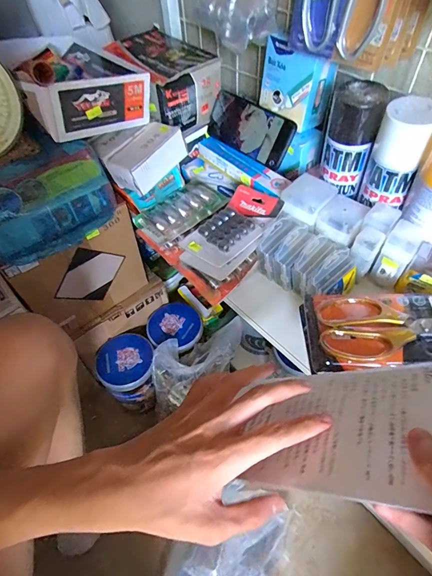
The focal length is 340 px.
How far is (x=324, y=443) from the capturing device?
0.862ft

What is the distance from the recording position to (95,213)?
1.699 feet

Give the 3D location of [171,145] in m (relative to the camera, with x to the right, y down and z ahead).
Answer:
(-0.068, -0.217, 0.525)

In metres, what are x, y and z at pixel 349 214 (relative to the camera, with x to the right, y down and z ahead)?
(0.179, -0.099, 0.462)

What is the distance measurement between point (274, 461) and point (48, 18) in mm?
762

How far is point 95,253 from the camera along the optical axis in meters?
0.565

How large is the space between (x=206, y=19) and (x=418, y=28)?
0.291 meters

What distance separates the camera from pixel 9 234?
0.461 m

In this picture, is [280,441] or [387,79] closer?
[280,441]

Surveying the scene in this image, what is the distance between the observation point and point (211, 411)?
28.6 cm

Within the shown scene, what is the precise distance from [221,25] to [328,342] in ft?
1.551

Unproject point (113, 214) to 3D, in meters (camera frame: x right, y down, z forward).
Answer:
(-0.160, -0.116, 0.538)

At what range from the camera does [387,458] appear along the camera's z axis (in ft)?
0.751

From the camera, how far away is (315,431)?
0.860 ft

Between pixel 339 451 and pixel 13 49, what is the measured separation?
0.720m

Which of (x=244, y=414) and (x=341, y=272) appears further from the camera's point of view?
(x=341, y=272)

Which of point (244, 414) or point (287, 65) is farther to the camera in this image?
point (287, 65)

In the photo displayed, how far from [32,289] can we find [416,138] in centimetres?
55.1

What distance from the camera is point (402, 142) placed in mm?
394

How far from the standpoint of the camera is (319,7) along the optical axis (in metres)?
0.406

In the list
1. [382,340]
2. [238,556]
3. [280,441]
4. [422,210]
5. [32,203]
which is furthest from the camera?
[238,556]

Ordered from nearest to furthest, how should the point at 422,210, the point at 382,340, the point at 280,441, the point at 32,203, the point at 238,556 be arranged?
1. the point at 280,441
2. the point at 382,340
3. the point at 422,210
4. the point at 32,203
5. the point at 238,556

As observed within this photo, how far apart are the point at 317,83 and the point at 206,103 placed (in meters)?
0.194
